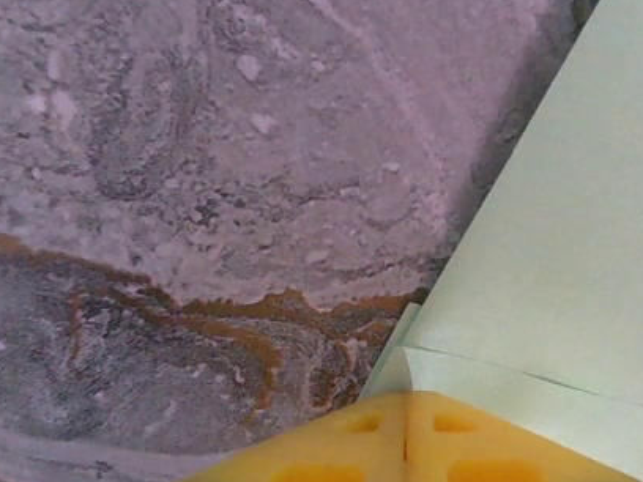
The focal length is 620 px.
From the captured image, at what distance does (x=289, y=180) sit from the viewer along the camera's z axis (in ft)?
0.260

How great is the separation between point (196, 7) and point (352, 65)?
0.76 inches

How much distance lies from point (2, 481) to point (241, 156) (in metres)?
0.053

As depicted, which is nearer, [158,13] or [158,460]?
[158,13]

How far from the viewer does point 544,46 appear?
0.078 meters

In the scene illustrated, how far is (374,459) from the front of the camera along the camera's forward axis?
2.82 inches

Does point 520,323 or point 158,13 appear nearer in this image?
point 158,13

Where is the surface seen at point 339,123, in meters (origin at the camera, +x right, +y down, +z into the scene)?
(0.002, -0.015, 0.077)

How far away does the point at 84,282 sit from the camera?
0.080m

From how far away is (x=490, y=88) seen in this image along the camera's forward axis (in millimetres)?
79

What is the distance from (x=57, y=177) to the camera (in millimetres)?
75

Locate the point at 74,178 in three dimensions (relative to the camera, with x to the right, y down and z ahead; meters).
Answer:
(-0.029, -0.007, 0.075)

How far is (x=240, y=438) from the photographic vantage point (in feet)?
0.301

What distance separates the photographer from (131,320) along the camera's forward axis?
0.083 metres

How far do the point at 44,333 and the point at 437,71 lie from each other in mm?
59

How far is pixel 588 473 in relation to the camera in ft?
0.211

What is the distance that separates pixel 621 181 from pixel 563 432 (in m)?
0.043

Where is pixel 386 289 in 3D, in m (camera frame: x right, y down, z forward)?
(0.009, 0.007, 0.087)

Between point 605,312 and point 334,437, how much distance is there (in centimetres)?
4.7
